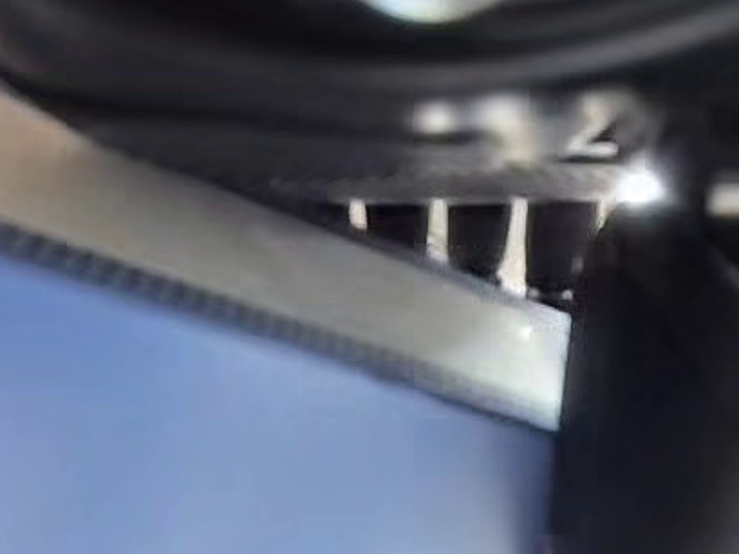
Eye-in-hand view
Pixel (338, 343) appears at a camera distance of 6 cm.
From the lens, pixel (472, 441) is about 7 cm away.
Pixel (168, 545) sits 7 cm from the camera.
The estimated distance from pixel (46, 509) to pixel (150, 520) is 1 cm.
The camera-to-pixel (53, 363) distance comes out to 6 cm.
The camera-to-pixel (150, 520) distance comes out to 7 cm.
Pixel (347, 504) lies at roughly 7 cm from the camera.
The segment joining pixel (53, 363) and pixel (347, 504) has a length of 4 cm.
